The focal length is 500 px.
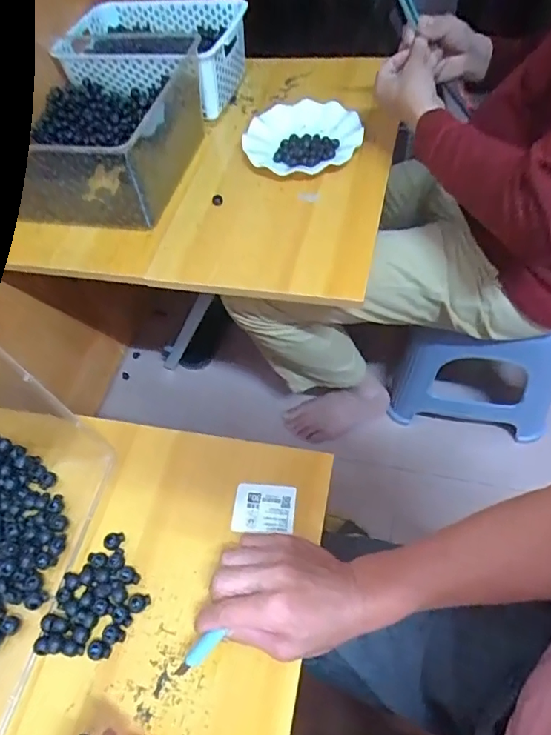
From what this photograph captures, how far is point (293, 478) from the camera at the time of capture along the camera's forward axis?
501mm

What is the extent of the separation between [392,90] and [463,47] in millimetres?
167

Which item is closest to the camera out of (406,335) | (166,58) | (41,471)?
(41,471)

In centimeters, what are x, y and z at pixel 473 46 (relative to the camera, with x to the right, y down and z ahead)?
(28.0, -45.5, 73.5)

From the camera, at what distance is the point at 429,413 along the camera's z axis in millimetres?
1031

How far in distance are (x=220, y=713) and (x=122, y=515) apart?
19.6cm

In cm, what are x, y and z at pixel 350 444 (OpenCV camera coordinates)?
(15.8, 16.3, 106.5)

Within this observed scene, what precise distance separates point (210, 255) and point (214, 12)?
504mm

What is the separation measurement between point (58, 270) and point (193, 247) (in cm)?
19.7

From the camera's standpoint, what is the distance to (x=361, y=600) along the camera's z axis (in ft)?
1.341

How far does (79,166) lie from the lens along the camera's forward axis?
0.817 meters

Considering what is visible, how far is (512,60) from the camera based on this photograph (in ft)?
2.550

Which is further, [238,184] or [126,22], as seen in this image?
[126,22]

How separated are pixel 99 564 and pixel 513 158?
24.47 inches

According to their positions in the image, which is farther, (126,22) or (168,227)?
(126,22)

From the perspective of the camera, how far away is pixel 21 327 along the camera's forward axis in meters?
1.185

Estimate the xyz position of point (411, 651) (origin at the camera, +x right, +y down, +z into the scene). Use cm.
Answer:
(13.0, 27.1, 47.6)

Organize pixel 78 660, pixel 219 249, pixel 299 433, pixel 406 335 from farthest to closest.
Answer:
pixel 299 433, pixel 406 335, pixel 219 249, pixel 78 660

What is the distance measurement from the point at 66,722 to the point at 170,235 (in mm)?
577

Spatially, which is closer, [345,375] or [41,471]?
[41,471]

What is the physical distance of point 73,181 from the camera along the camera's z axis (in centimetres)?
81.0

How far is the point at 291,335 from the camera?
0.788 metres

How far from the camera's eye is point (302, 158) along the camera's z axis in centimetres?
76.8
